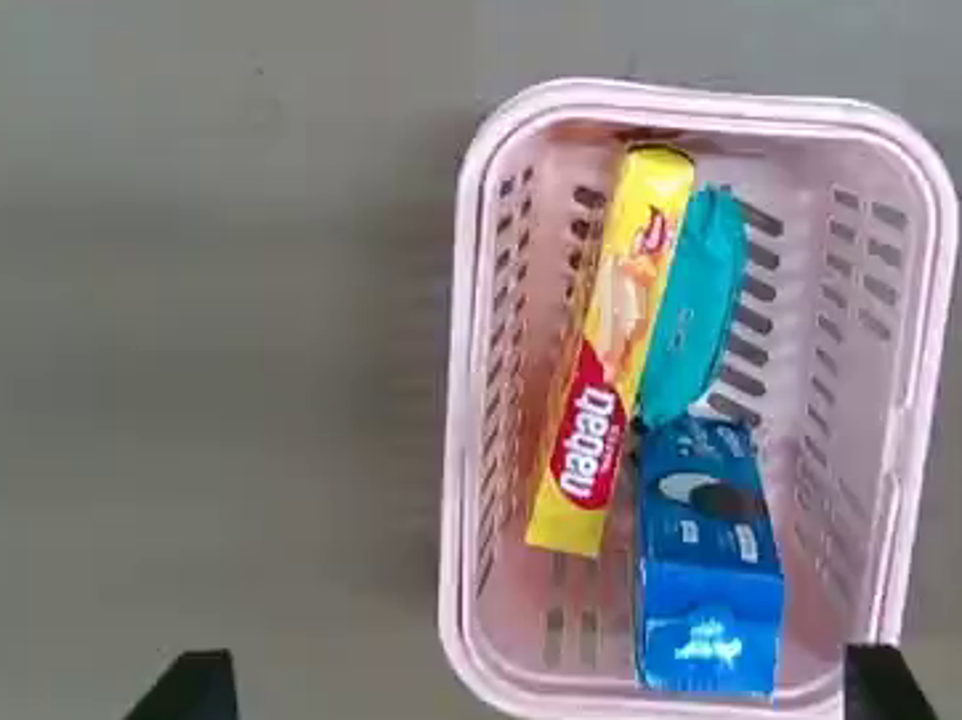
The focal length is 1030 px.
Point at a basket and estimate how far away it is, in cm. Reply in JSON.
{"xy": [686, 107], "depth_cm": 39.8}
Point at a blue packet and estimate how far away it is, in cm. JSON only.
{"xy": [702, 583], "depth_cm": 41.2}
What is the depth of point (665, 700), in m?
0.455
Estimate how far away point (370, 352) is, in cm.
57.4
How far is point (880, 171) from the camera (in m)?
0.440
